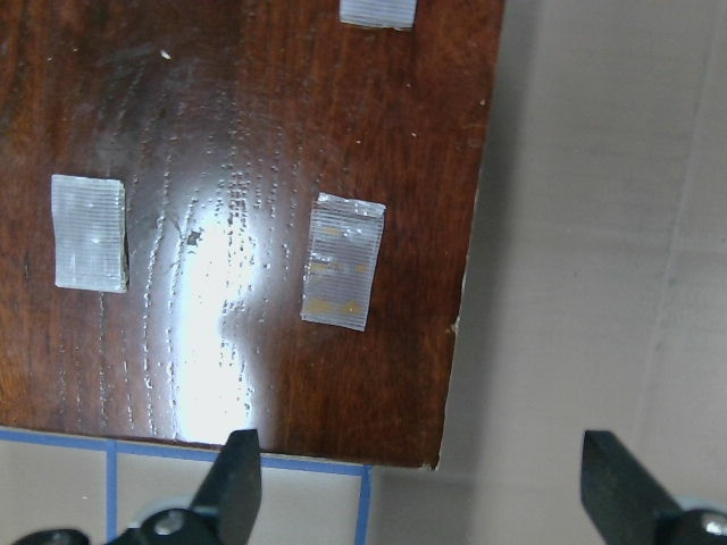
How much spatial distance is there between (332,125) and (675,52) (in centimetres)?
30.9

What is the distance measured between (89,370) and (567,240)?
344 mm

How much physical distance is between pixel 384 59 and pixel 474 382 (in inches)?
11.80

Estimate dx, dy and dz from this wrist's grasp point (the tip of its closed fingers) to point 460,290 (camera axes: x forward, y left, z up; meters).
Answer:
(0.080, -0.028, 0.030)

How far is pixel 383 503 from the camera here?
469 mm

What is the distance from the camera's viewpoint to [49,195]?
9.25 inches

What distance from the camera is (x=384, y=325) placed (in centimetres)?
24.3

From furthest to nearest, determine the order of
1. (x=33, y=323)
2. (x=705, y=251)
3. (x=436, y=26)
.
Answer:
(x=705, y=251) > (x=33, y=323) > (x=436, y=26)

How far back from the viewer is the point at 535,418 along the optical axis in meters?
0.454

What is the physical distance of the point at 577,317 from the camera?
43.6 centimetres

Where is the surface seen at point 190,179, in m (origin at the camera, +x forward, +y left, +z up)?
(0.235, 0.081, 0.040)

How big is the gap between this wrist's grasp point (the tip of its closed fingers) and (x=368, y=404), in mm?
95

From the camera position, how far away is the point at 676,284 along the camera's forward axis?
430 mm

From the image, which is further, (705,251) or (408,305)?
(705,251)

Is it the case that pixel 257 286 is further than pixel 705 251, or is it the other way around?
pixel 705 251

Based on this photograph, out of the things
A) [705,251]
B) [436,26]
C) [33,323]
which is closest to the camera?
[436,26]

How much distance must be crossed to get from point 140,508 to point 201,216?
32.9cm

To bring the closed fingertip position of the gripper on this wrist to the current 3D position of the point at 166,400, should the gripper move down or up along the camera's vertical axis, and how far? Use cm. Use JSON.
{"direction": "down", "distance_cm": 2.2}

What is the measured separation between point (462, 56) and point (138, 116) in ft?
0.466

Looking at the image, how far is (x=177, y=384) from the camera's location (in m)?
0.249

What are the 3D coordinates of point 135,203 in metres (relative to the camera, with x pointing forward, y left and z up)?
(0.236, 0.105, 0.030)

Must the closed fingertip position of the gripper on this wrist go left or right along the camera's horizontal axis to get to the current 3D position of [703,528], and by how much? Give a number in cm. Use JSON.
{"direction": "right", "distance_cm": 4.8}

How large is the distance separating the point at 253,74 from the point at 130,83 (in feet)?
0.176

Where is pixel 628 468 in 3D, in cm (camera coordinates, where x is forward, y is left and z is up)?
(11.9, -5.7, -4.4)

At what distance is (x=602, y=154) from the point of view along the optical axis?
41.0cm

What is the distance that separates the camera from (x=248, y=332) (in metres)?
0.245

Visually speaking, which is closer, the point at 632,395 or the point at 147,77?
the point at 147,77
